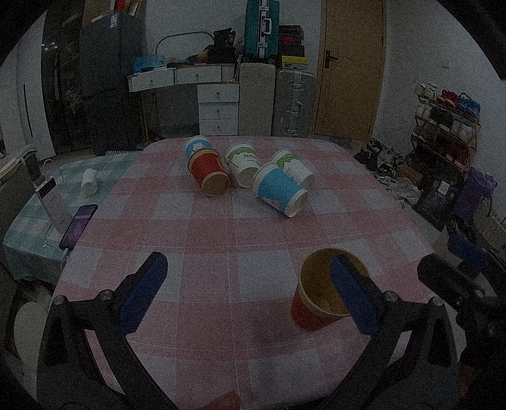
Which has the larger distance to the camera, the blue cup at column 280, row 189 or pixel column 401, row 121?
pixel column 401, row 121
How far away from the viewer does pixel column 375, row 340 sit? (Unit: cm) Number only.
4.4
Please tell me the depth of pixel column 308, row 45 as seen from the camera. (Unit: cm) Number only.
156.1
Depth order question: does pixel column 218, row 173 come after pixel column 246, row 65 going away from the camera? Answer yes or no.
no
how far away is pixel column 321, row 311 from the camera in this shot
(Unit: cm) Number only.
13.0
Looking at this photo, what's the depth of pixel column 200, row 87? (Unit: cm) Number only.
138.7
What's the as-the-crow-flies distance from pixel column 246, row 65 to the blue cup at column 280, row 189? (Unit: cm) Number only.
145.4
